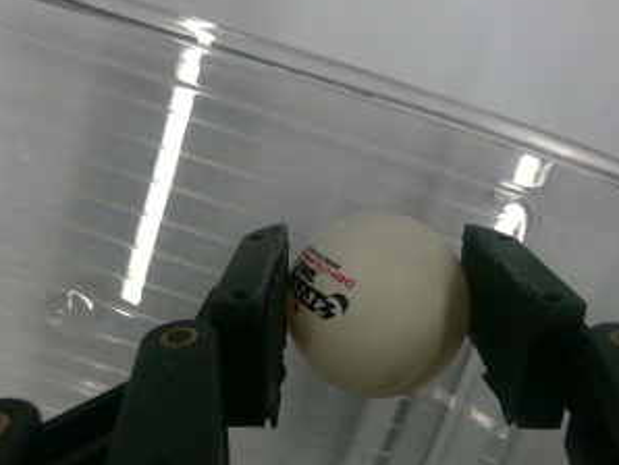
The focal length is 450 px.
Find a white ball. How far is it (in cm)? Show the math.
Pixel: (377, 285)
Edge pixels: (287, 304), (468, 304)
Span in pixels = 468 - 287 = 181 px
Physical span ≈ 3.3 cm
Distance from the camera = focal length × physical span / span in pixels = 450 × 3.3 / 181 = 8.2 cm
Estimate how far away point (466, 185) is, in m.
0.133
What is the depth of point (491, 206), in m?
0.134
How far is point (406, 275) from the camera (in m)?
0.078
